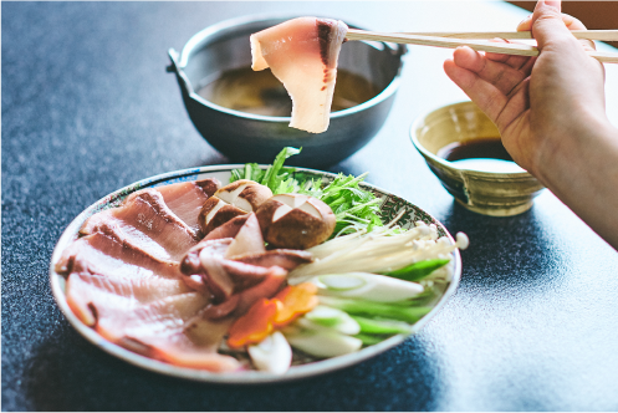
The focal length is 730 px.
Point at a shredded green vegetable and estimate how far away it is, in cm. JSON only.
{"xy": [331, 194], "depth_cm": 51.1}
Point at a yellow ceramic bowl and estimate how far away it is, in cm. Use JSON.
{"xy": [466, 179], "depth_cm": 51.3}
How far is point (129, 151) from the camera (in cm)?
63.6
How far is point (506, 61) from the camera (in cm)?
54.2
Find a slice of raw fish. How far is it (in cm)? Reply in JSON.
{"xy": [168, 331], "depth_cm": 41.0}
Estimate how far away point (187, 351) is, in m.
0.397
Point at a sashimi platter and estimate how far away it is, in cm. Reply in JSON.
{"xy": [255, 256], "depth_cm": 42.6}
